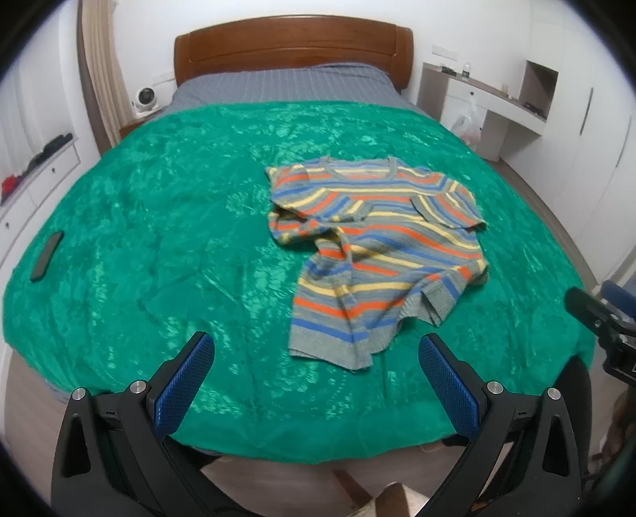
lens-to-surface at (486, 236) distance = 0.370 metres.
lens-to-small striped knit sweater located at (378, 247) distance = 0.323 metres.
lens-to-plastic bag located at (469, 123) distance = 1.272 metres.
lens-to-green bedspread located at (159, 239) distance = 0.360 metres.
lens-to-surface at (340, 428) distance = 0.219 metres.
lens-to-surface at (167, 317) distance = 0.279 metres.
